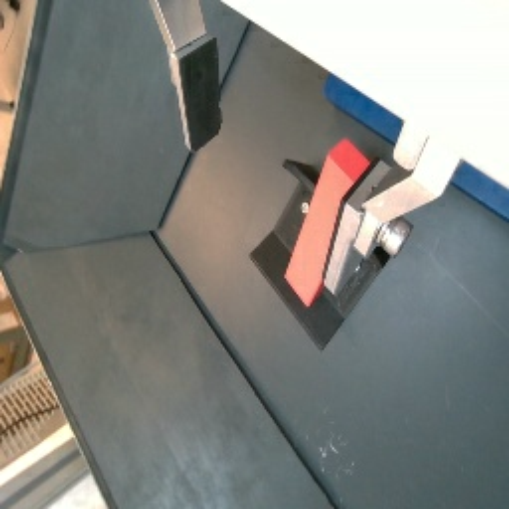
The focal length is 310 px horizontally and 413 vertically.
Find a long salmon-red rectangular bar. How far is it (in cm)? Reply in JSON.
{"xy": [344, 166], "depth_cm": 24.3}
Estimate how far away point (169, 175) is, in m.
0.46
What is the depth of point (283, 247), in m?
0.39
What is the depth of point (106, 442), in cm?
40.5
